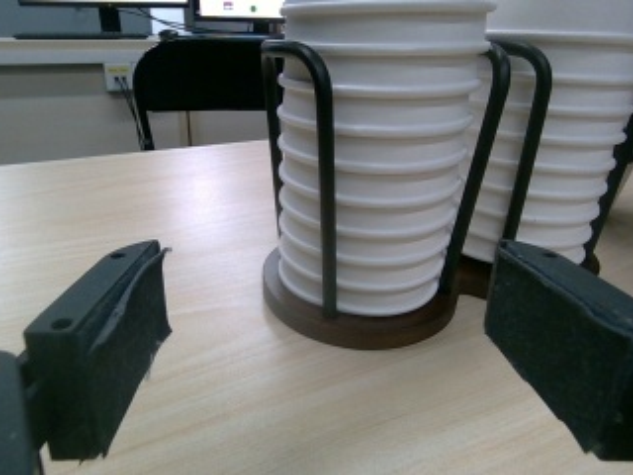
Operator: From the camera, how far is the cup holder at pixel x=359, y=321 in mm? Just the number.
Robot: 203
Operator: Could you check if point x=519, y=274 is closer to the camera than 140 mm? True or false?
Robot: true
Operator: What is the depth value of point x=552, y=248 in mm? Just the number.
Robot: 235
